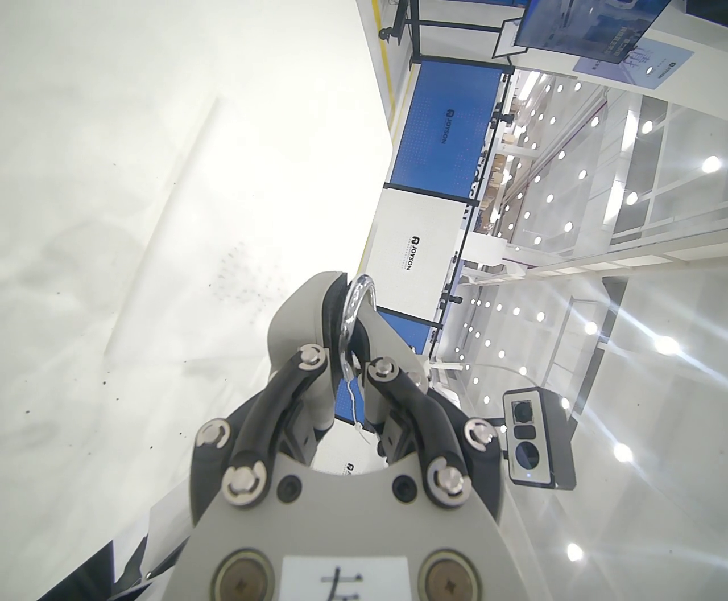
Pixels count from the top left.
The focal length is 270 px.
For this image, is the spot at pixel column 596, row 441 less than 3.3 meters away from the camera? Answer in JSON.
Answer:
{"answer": false}
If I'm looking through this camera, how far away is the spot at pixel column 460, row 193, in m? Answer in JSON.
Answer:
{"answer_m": 3.05}
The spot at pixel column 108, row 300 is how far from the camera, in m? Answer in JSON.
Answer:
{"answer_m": 0.16}
